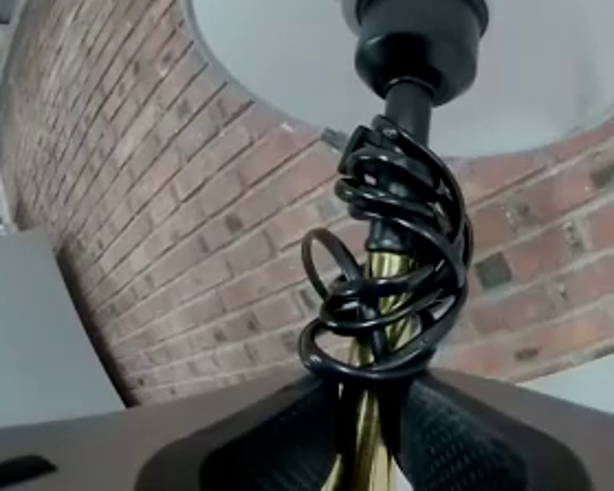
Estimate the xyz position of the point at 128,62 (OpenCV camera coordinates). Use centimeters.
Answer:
(-42.4, -40.0, 66.8)

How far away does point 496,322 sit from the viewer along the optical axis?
0.395 m

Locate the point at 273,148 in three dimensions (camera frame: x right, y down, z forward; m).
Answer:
(-0.054, -0.150, 0.507)

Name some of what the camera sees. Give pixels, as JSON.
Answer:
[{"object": "black cord", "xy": [452, 238]}]

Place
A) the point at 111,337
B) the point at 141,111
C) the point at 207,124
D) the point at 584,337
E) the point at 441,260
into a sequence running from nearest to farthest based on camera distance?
the point at 441,260, the point at 584,337, the point at 207,124, the point at 141,111, the point at 111,337

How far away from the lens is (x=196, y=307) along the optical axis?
735 mm

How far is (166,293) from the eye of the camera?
2.598ft

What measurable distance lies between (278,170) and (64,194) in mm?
932

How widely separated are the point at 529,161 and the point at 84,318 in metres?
1.472

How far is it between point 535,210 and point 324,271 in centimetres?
31.6

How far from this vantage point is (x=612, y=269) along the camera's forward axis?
29.6cm

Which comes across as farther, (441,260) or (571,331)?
(571,331)

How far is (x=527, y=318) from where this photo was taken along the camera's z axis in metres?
0.371

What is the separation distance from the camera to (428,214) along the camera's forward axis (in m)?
0.100

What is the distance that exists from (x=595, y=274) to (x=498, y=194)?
6.20 inches

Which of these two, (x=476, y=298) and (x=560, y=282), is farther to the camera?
(x=476, y=298)

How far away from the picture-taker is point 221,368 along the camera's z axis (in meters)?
0.757

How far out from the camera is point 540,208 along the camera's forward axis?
32.8 cm
